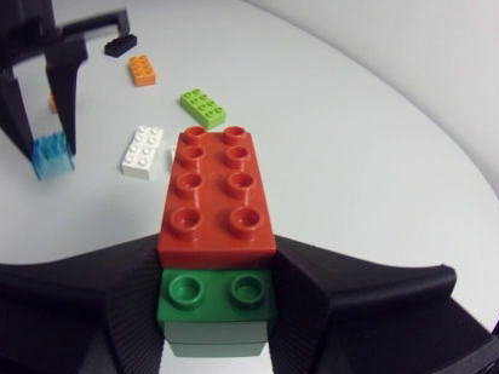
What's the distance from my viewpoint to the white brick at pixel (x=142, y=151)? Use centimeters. 29.9 cm.
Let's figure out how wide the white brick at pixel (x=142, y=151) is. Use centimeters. 3.3 cm.
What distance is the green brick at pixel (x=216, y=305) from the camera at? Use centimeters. 6.5 cm.
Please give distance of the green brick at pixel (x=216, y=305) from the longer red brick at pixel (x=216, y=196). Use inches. 1.3 in.
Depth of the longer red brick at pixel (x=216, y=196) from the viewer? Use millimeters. 85 mm.
